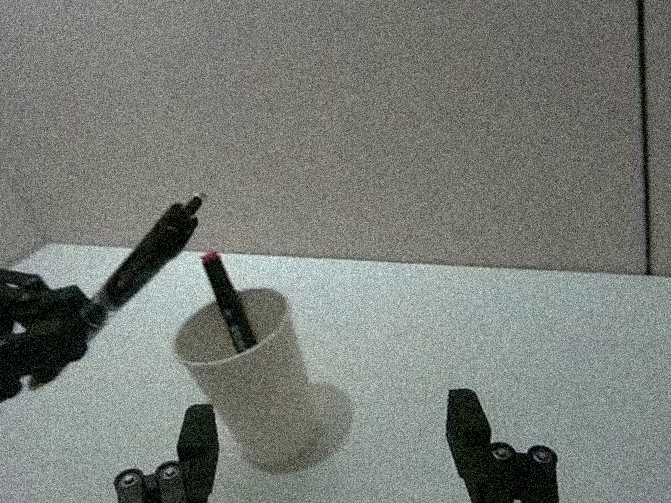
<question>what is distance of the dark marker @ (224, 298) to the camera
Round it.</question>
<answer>17 inches, roughly.</answer>
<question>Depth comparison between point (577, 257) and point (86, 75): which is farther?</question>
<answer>Point (86, 75), I'd say.</answer>
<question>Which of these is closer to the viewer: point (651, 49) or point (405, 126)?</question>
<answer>Point (651, 49), I think.</answer>
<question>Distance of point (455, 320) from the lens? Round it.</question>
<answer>Its depth is about 20 inches.</answer>
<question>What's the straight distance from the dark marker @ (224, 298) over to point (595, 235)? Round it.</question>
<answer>My estimate is 13 inches.</answer>
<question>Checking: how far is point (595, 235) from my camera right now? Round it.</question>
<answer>I'd say 20 inches.</answer>
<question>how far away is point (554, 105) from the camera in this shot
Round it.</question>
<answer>Roughly 18 inches from the viewpoint.</answer>
